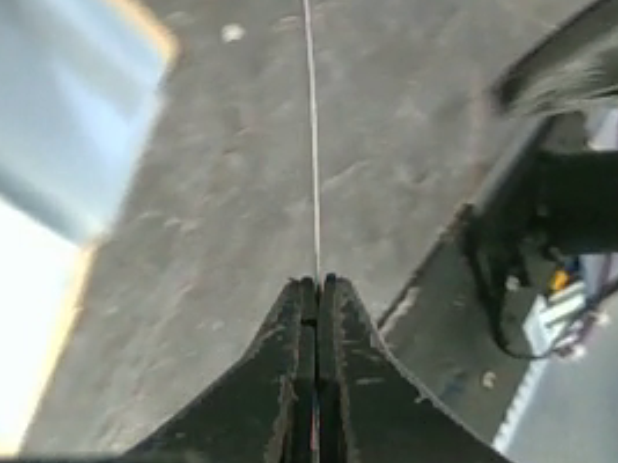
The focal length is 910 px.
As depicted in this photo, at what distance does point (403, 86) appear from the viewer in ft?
1.47

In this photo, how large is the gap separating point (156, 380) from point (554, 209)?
1.000ft

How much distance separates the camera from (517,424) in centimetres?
52.2

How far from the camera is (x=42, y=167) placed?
26.1cm

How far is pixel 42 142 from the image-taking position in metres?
0.26

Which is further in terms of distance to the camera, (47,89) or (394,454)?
(47,89)

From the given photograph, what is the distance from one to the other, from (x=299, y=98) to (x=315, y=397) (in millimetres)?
290

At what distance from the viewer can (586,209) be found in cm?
52.0

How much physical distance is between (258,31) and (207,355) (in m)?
0.13

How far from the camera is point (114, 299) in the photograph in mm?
293

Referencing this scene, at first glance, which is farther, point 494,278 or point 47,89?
point 494,278

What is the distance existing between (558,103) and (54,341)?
0.534ft

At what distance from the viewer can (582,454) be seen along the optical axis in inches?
23.64

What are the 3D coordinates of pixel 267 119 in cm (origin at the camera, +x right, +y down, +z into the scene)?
(-1.6, -4.5, 35.9)

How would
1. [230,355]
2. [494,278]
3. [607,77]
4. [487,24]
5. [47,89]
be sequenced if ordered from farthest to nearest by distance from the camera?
[487,24] > [494,278] > [230,355] > [47,89] > [607,77]

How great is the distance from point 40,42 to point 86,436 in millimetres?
119

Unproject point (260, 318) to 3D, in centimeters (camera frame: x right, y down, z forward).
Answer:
(-1.8, 3.3, 35.0)

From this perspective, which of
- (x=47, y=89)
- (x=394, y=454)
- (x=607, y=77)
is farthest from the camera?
(x=47, y=89)

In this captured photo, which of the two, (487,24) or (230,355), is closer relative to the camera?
(230,355)

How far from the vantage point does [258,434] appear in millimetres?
83

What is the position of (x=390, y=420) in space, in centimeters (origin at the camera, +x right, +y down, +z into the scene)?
(0.8, 1.8, 8.7)

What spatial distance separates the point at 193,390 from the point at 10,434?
0.08 meters

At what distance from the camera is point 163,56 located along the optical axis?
1.006 feet
